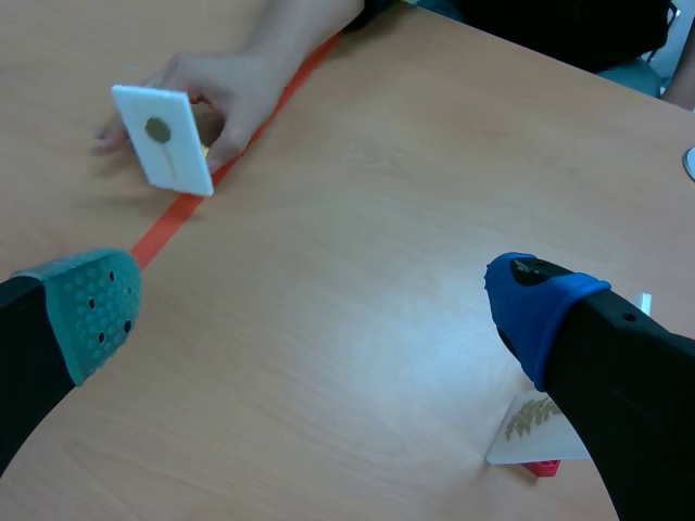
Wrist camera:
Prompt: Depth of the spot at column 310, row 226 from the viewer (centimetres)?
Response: Approximately 38.4 cm

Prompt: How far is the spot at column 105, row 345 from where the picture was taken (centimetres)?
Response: Approximately 10.5 cm

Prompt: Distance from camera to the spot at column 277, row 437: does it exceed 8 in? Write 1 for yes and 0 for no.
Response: 1

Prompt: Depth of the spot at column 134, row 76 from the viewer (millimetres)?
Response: Approximately 446 mm

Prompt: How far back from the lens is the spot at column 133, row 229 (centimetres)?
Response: Approximately 35.9 cm

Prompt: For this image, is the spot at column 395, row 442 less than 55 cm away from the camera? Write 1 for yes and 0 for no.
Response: 1

